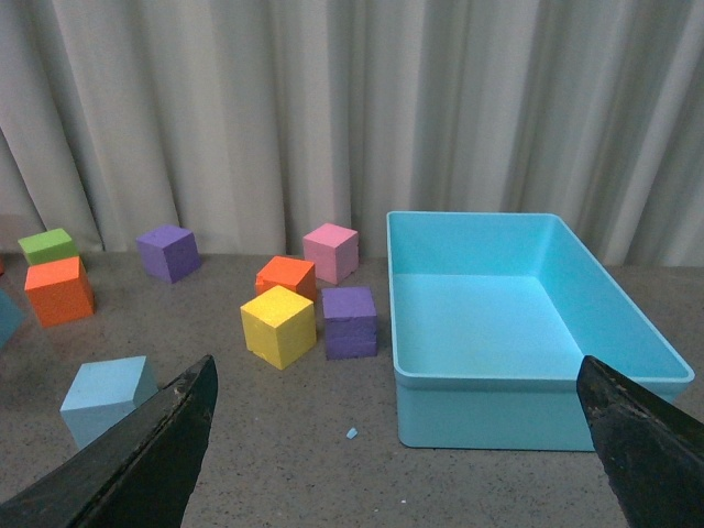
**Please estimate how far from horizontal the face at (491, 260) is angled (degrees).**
87

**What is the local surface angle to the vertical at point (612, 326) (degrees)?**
2

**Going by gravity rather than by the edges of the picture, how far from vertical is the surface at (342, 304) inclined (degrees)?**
88

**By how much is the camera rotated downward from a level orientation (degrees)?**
29

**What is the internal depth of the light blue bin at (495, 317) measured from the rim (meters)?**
0.098

